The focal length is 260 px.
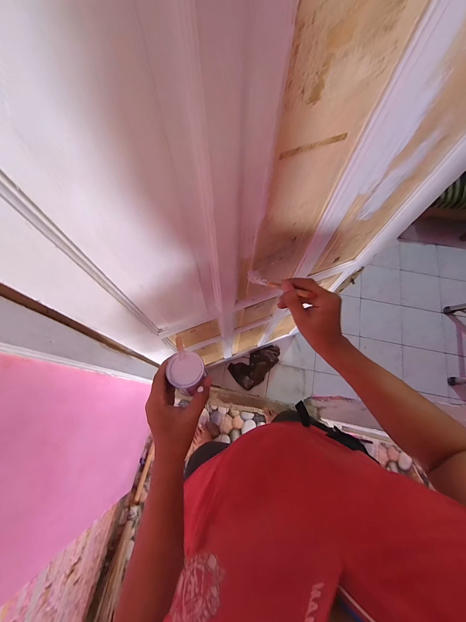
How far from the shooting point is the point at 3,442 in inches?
18.55

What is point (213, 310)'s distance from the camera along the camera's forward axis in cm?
71.6

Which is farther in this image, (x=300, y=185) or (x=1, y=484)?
(x=1, y=484)

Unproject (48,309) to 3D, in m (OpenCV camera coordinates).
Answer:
(-0.290, -0.002, 0.404)

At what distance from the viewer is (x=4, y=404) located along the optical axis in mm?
459

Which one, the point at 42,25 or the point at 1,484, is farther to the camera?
the point at 1,484

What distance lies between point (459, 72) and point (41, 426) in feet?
2.93

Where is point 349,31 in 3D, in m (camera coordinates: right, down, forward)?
(0.099, -0.237, 0.219)

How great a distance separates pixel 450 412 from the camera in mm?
546

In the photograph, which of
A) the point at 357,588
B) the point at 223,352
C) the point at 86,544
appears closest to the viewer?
the point at 357,588

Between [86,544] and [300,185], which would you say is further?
[86,544]

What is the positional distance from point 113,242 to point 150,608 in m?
0.46

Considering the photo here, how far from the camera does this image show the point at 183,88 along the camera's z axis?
205mm

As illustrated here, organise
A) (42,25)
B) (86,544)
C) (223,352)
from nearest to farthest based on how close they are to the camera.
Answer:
(42,25) < (86,544) < (223,352)

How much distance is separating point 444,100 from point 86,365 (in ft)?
2.41

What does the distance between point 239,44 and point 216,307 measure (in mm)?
548

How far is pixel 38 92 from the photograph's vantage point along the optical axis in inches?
7.19

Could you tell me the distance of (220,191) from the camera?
31.4 cm

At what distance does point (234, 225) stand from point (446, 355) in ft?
7.11

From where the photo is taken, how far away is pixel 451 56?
0.914 feet

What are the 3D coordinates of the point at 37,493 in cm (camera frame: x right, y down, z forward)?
(-44.1, 41.2, 58.1)

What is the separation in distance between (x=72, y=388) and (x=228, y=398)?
0.90 meters

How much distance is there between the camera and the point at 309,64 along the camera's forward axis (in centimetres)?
22.9
